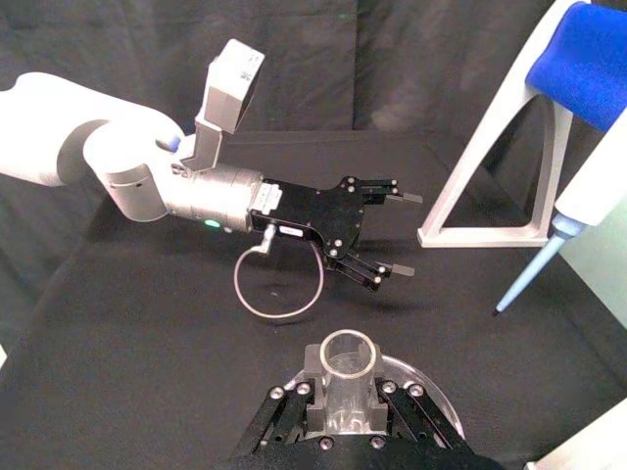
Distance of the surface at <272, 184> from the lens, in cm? Approximately 35cm
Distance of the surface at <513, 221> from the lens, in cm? Approximately 53cm
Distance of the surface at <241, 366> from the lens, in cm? Approximately 35cm
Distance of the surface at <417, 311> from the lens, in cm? Approximately 41cm
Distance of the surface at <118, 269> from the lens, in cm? Approximately 44cm
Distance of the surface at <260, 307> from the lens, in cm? Approximately 40cm
